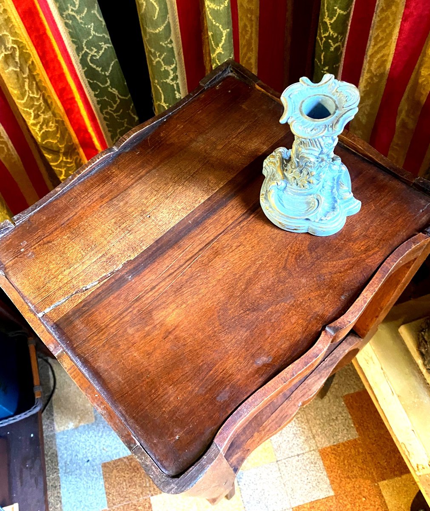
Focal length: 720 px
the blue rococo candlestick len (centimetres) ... 17
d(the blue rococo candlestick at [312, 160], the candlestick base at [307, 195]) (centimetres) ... 5
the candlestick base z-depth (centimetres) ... 78
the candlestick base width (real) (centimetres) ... 11
